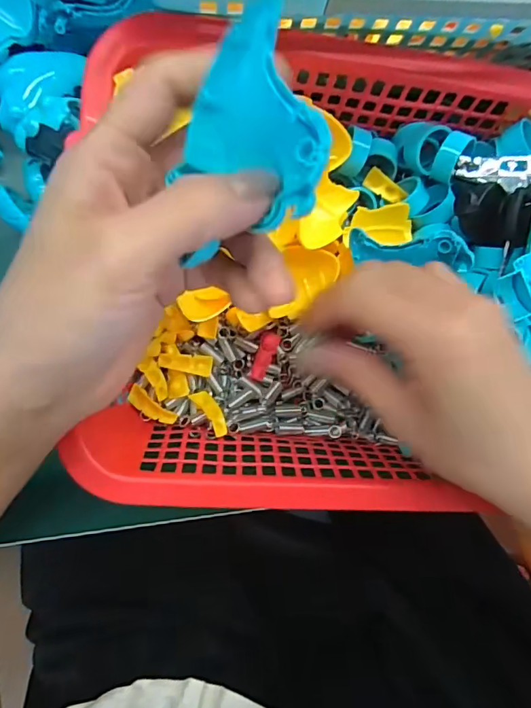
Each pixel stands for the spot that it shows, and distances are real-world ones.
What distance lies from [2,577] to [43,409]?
1.389ft

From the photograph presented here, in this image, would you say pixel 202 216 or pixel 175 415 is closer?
pixel 202 216

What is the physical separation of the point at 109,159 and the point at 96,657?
0.389m

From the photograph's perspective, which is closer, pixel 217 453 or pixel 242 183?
pixel 242 183

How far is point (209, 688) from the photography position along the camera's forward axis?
1.039 ft

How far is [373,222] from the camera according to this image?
0.828 ft

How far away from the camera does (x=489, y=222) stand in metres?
0.245

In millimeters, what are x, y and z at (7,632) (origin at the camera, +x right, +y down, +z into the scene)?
(-258, 278, 463)

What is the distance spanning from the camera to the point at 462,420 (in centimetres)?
17.2

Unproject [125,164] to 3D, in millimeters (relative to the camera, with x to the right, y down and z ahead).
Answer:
(-45, -60, 147)

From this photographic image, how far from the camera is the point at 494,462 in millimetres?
176

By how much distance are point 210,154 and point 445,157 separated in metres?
0.147

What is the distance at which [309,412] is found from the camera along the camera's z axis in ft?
0.908

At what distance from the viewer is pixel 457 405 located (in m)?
0.170

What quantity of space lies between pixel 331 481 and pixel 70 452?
0.399 ft

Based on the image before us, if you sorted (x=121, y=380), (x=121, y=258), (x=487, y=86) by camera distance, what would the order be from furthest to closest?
(x=487, y=86)
(x=121, y=380)
(x=121, y=258)

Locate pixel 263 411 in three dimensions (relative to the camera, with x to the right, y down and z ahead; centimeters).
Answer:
(-0.1, 3.3, 26.6)

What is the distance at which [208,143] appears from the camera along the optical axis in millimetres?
152

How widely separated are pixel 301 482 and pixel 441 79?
211 mm

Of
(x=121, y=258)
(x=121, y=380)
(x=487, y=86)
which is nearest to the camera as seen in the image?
(x=121, y=258)

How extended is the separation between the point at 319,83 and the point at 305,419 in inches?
7.08

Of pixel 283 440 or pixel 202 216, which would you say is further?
pixel 283 440

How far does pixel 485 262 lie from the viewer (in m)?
0.252
